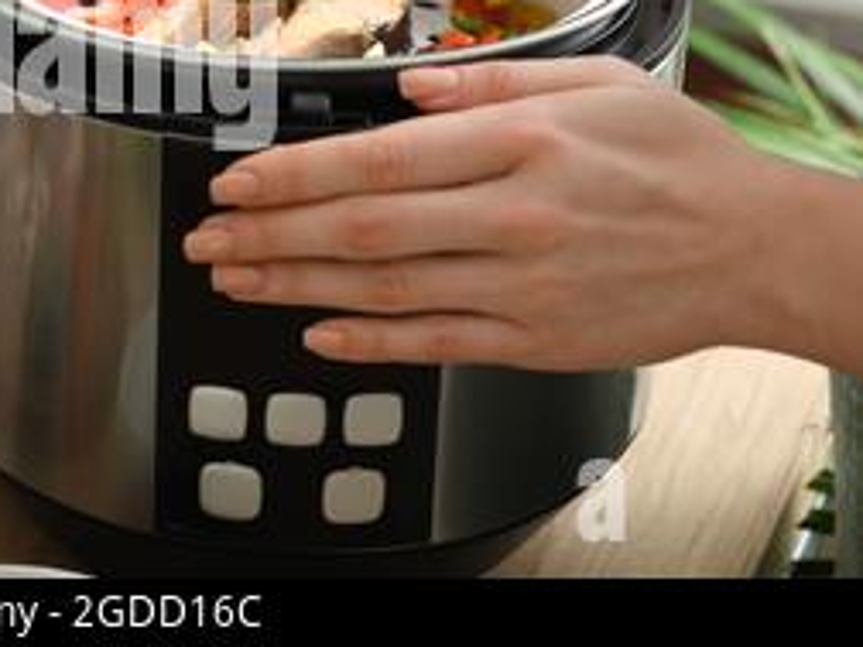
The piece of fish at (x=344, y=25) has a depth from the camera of 1079 millimeters.
